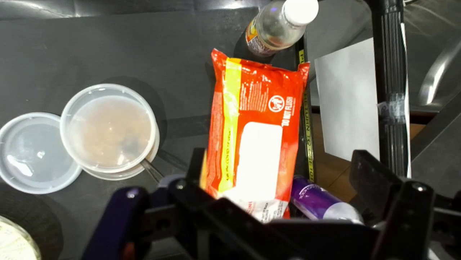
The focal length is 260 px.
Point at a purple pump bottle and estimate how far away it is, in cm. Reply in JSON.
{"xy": [324, 202], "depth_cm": 34.3}
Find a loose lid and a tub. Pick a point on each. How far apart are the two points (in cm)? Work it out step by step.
Loose lid: at (35, 155), depth ≈ 38.3 cm
Tub: at (108, 130), depth ≈ 36.5 cm
Offset in the image plane ≈ 11.9 cm
Depth offset = 38.3 − 36.5 = 1.8 cm
Distance = √(offset in the image plane² + depth offset²) = √(11.9² + 1.8²) = 12.0 cm
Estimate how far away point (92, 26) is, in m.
0.380
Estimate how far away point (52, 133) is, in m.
0.383
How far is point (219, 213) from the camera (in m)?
0.089
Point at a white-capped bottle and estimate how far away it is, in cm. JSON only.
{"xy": [275, 30], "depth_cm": 31.8}
